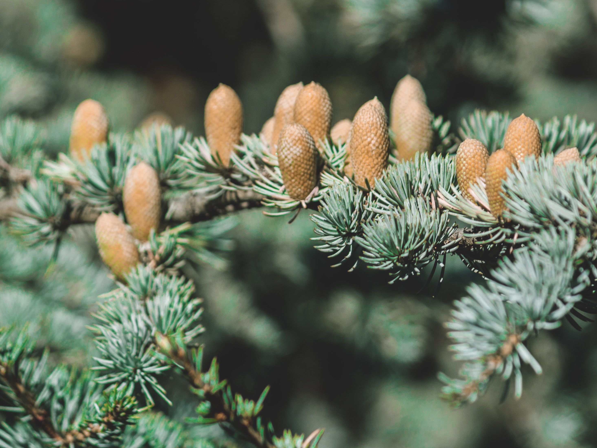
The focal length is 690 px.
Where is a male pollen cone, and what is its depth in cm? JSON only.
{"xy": [368, 143], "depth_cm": 29.0}
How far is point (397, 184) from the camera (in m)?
0.279
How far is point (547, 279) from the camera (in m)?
0.240
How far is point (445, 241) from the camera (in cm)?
27.3
